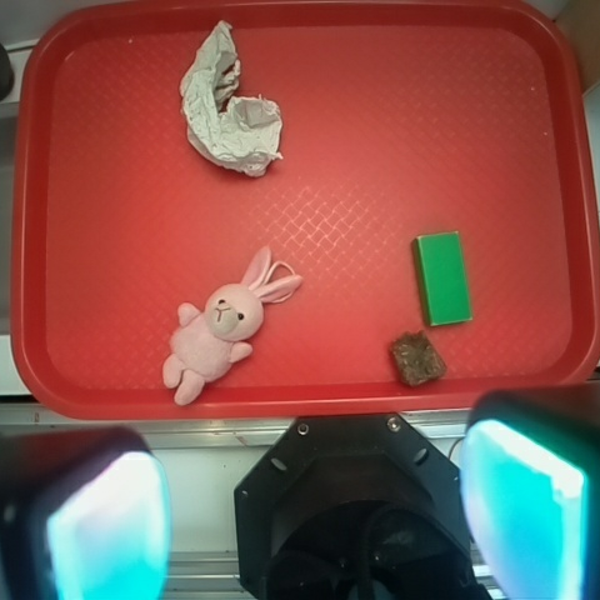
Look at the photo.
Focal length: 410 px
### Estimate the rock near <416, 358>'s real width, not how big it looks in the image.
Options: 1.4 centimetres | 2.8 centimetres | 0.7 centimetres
2.8 centimetres

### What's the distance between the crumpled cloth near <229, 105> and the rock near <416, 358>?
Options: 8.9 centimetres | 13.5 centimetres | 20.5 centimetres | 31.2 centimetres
20.5 centimetres

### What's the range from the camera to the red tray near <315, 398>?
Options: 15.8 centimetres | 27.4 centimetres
27.4 centimetres

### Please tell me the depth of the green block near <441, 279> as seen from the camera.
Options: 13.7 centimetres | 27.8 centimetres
27.8 centimetres

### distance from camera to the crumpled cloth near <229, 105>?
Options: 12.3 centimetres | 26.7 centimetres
26.7 centimetres

